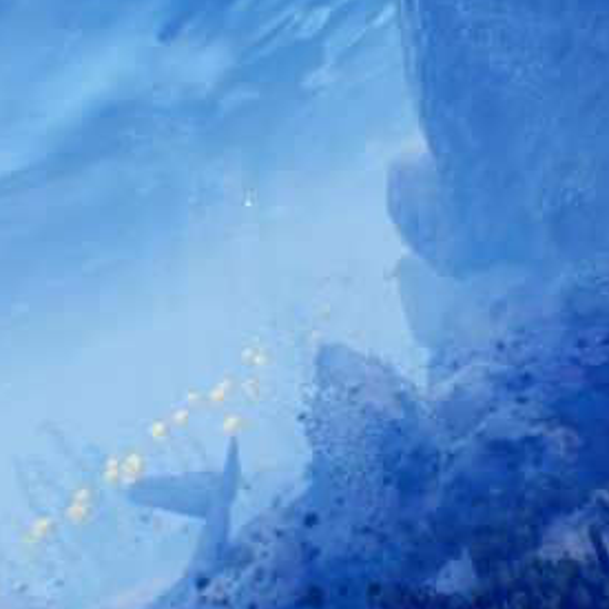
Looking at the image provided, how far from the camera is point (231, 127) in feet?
80.2

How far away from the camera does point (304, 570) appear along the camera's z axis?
13749 mm

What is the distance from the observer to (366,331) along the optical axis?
4971 centimetres

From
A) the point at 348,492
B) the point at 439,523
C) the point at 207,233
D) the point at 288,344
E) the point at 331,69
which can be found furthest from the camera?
the point at 288,344

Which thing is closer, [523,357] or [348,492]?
[523,357]

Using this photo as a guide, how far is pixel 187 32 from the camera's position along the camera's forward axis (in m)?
17.1

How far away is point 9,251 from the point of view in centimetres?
2452

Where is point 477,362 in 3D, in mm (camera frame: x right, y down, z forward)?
(4010, 1389, 15935)

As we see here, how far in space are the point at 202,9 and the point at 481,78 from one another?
6.38 m

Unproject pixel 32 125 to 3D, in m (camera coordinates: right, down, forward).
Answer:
(-6.05, -3.88, 17.39)

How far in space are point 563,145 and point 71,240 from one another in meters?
19.0

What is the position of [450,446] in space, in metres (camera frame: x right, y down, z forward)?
(2.51, 2.45, 11.63)

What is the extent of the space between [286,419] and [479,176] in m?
34.2

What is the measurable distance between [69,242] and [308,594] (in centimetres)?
1736

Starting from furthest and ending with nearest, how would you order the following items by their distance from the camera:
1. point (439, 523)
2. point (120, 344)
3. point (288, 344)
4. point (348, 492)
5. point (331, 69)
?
point (120, 344), point (288, 344), point (331, 69), point (348, 492), point (439, 523)

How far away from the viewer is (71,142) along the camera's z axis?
19317 mm

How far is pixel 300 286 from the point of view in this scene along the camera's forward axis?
163 feet

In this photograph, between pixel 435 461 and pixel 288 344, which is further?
pixel 288 344

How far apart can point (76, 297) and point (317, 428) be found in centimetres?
2264

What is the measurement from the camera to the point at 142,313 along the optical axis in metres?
50.4

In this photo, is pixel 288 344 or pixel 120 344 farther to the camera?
pixel 120 344

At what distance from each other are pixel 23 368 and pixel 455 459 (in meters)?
40.3

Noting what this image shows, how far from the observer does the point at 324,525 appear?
16066 mm
